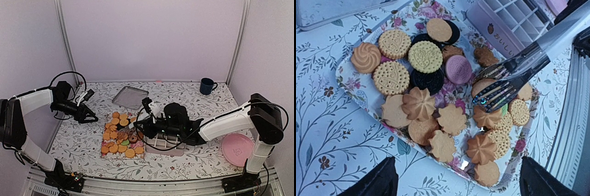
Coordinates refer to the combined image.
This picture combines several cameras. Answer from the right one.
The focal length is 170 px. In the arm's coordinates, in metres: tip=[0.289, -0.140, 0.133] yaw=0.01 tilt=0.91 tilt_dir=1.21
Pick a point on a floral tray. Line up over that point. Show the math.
Floral tray: at (347, 74)
Spot straight below the gripper: (415, 154)
Offset right in the picture ≈ -0.100 m
Offset up in the picture ≈ 0.092 m
Picture right, in the arm's axes = (cos(yaw), sin(yaw)) = (cos(0.01), sin(0.01)) = (1.000, 0.010)
Picture up, in the arm's axes = (-sin(yaw), cos(yaw)) = (-0.010, 1.000)
Move = offset right · picture right + offset up · picture up = -0.100 · (1.000, 0.010) + 0.092 · (-0.010, 1.000) = (-0.101, 0.091) m
New position = tip + move = (0.289, -0.140) + (-0.101, 0.091) = (0.188, -0.049) m
Length of the move = √((-0.101)² + 0.091²) = 0.136 m
Lined up before the move (within 0.02 m)? 0.136 ≥ 0.02, so no
